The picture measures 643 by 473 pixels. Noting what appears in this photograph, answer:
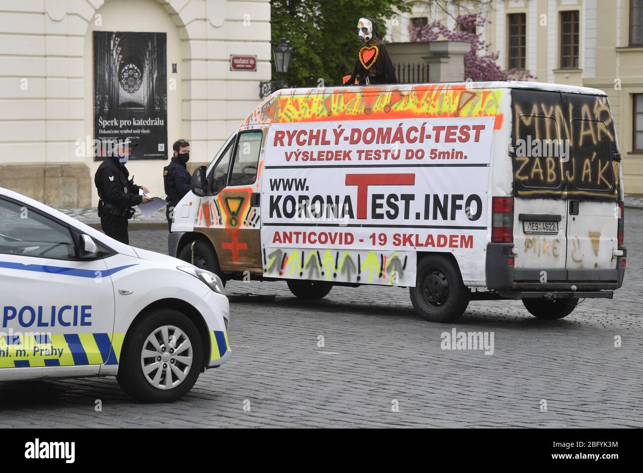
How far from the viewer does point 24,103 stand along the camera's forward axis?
27234mm

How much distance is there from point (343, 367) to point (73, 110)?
19.1 metres

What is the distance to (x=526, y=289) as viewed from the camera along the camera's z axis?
12383mm

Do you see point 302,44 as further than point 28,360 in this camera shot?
Yes

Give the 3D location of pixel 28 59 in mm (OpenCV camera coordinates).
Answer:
(-6368, -3854, 27234)

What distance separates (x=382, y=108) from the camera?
1326cm

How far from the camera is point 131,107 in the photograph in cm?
2906

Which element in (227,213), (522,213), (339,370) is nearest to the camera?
(339,370)

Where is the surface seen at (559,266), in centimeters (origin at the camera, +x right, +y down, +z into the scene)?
(240, 30, 1263)

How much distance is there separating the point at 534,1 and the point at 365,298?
37.5 meters

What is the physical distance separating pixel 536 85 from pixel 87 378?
5.55 m

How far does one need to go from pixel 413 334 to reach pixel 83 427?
512 centimetres

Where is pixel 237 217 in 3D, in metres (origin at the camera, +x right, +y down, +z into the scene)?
(-0.97, -0.22, 14.54)

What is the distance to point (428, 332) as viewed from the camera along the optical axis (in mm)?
12227

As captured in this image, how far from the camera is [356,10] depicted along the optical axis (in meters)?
38.3

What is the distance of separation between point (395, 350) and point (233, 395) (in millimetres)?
2574

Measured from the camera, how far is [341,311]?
1405 cm

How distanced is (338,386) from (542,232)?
13.2 ft

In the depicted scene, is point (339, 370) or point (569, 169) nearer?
point (339, 370)

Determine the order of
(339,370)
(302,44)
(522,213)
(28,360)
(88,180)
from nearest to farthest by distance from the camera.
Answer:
(28,360), (339,370), (522,213), (88,180), (302,44)

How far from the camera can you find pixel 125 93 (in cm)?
2894

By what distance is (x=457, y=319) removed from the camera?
1295 centimetres

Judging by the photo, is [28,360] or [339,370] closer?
[28,360]
